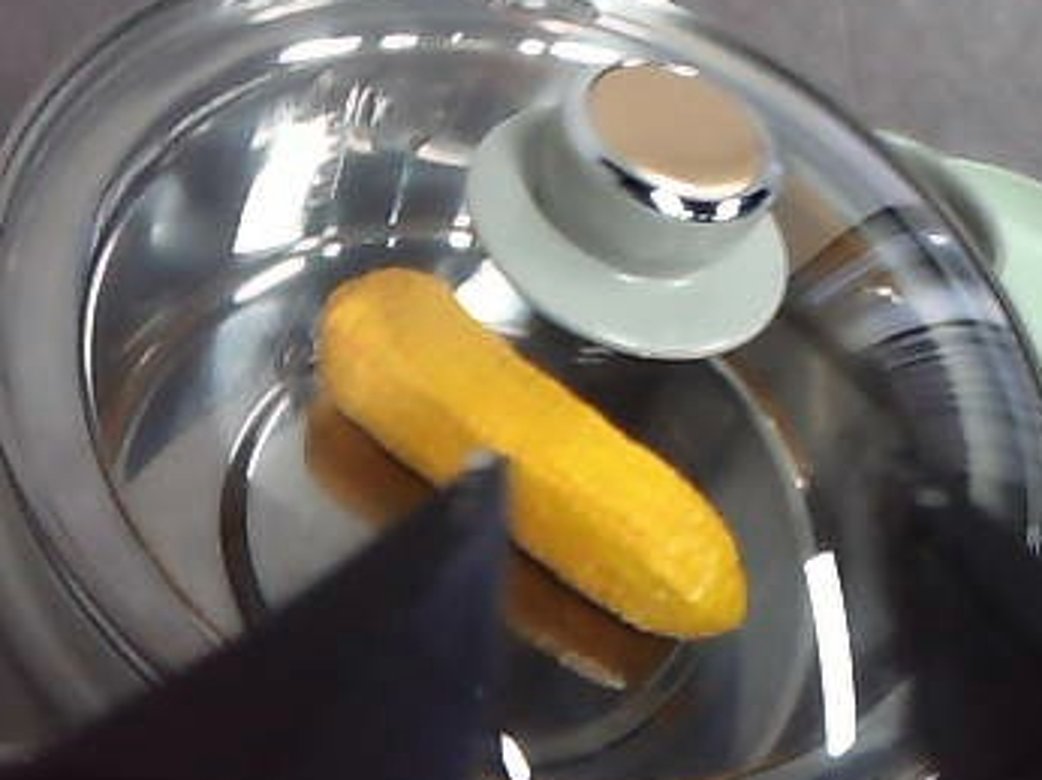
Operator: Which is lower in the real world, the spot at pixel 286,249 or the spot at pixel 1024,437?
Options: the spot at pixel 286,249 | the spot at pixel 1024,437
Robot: the spot at pixel 286,249
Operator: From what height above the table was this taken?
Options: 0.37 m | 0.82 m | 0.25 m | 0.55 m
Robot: 0.37 m
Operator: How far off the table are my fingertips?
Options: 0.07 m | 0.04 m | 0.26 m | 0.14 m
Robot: 0.26 m
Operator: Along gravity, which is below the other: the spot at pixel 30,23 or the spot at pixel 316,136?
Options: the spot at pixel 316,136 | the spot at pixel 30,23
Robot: the spot at pixel 30,23
